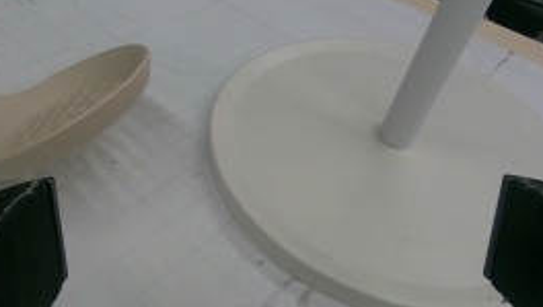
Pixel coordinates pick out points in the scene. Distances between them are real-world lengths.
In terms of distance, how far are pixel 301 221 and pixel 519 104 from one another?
0.183 m

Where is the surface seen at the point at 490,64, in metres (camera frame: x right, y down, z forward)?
(0.164, -0.066, 0.357)

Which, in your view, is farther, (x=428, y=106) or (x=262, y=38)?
(x=262, y=38)

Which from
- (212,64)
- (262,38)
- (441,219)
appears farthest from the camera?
(262,38)

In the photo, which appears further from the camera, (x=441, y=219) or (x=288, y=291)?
(x=441, y=219)

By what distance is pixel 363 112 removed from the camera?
27.1 cm

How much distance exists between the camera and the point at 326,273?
0.618ft

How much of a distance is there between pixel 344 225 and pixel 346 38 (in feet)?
0.634

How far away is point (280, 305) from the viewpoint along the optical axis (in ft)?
0.609

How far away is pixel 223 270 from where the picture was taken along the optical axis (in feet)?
0.633

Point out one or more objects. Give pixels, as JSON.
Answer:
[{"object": "bowl", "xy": [64, 114]}]

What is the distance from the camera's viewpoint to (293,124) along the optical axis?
25.3 cm

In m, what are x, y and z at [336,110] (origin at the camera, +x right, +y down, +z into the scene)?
(0.037, -0.025, 0.268)

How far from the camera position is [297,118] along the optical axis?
258mm

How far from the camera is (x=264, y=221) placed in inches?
7.93

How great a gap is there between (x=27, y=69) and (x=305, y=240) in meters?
0.207

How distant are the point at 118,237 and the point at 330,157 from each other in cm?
11.4

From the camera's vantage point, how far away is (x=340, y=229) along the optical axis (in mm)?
205
